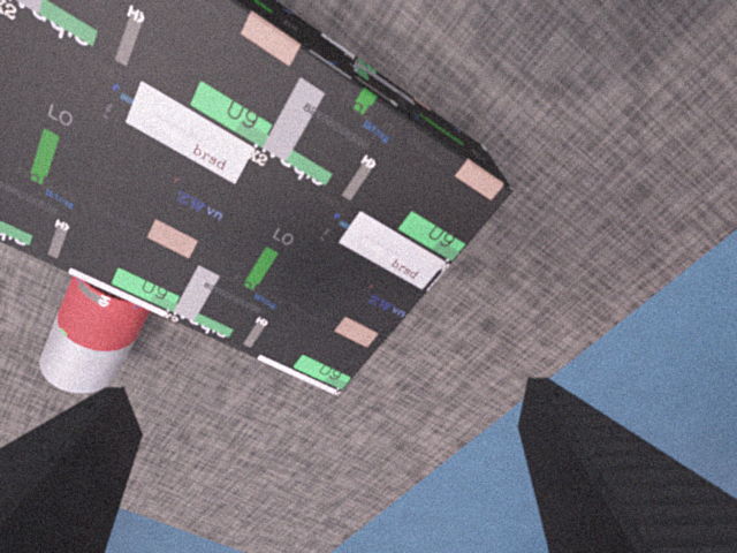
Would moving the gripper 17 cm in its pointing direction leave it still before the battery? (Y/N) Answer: N
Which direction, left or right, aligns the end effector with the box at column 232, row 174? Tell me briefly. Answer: Left!
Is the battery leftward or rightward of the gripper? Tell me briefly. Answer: Left, I think.
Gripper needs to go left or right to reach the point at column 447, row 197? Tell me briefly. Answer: Confirmed: right.
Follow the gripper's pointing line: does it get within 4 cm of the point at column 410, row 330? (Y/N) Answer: N
